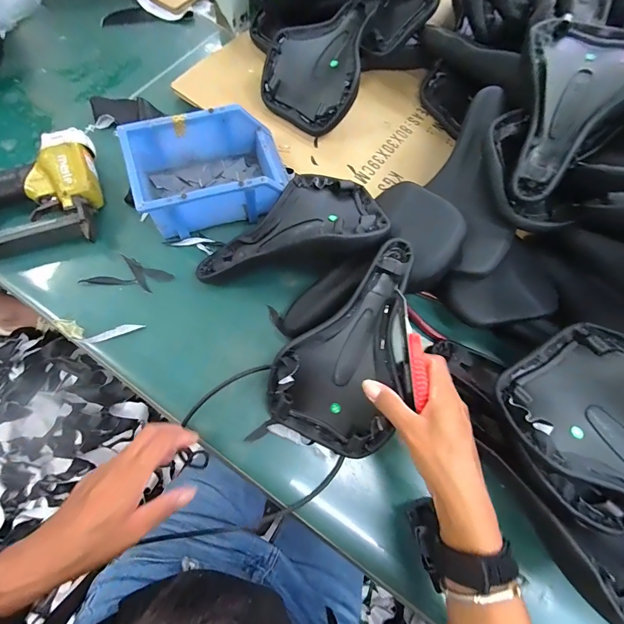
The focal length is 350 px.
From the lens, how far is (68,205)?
1.345 feet

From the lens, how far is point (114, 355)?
0.39 meters

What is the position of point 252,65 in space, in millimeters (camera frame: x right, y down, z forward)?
(-91, -375, 534)

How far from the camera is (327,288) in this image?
1.288ft

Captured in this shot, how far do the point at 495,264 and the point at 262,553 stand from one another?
0.46 meters

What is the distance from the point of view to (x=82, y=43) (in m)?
0.56

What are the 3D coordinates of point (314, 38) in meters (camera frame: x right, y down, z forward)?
(0.004, -0.374, 0.479)

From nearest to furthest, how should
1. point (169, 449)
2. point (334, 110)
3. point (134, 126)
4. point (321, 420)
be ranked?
point (169, 449) → point (321, 420) → point (134, 126) → point (334, 110)

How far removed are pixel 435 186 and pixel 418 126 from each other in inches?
6.72

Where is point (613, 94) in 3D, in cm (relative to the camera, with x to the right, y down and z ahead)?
(28.3, -20.4, 32.9)

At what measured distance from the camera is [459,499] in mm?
259

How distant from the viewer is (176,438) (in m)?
0.33

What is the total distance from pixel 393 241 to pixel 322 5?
0.45 m

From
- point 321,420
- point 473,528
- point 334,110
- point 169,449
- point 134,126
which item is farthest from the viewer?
point 334,110

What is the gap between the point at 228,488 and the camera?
51.1 centimetres

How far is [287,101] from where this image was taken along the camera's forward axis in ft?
1.60

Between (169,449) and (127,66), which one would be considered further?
(127,66)

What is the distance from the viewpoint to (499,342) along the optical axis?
429mm

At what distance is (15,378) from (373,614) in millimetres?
1118

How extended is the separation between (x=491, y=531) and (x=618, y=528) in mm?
142

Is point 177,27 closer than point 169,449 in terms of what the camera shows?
No

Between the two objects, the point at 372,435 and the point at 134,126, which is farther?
the point at 134,126

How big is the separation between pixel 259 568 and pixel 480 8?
2.677 ft
